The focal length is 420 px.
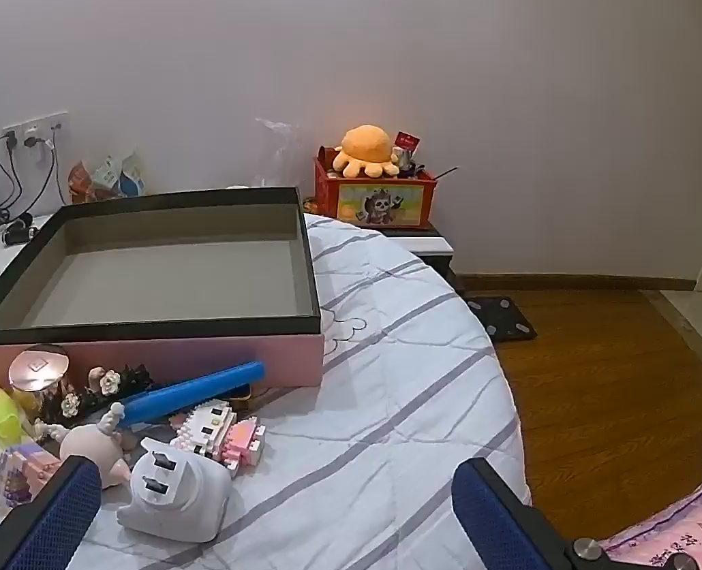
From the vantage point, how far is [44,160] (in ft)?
3.44

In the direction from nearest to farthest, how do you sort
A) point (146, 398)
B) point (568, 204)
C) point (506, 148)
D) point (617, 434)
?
point (146, 398), point (617, 434), point (506, 148), point (568, 204)

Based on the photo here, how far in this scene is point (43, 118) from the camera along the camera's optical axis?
0.99 metres

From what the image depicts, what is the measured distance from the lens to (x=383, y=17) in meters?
1.11

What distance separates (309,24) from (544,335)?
4.584 ft

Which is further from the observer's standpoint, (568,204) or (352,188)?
(568,204)

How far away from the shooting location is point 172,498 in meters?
0.16

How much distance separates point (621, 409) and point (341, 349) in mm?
1471

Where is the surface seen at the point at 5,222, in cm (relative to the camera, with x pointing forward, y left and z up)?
(107.7, 115.9, 26.7)

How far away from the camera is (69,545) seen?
0.222 ft

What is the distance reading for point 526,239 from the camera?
169.6 centimetres

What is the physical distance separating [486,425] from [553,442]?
3.580 ft

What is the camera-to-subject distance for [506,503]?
84 mm

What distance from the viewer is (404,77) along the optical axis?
1228mm

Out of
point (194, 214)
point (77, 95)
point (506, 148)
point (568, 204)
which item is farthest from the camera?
point (568, 204)

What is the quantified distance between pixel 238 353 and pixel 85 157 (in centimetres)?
121.5

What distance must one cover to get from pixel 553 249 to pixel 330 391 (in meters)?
1.75

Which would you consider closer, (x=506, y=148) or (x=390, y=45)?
(x=390, y=45)

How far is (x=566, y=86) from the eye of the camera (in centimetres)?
133.6

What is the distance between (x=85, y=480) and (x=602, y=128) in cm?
193.9

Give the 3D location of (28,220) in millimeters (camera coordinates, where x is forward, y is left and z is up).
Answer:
(1068, 1024, 251)

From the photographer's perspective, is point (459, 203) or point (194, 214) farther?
point (459, 203)

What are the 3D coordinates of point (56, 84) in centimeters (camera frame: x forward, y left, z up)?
(95.2, 84.8, 66.3)
